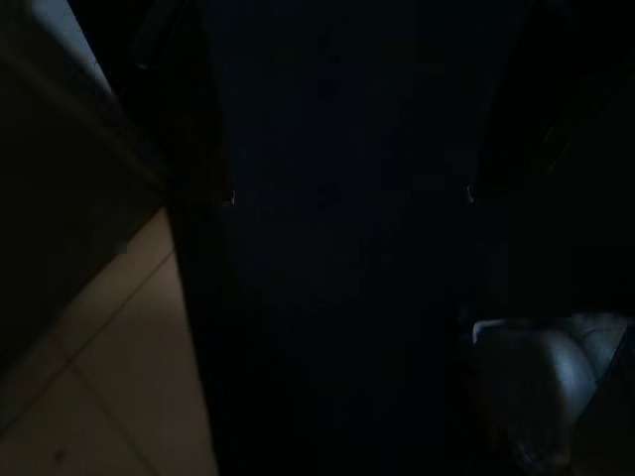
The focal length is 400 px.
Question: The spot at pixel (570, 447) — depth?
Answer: Depth: 26.2 cm.

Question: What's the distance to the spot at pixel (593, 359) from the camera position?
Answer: Maybe 30.0 cm.

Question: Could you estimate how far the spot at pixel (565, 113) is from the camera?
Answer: Approximately 7.1 cm.

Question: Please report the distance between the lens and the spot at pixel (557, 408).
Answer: Somewhere near 29.1 cm.

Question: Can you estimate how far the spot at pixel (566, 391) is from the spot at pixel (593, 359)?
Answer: 3.5 cm or so.

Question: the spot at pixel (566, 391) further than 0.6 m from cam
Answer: no

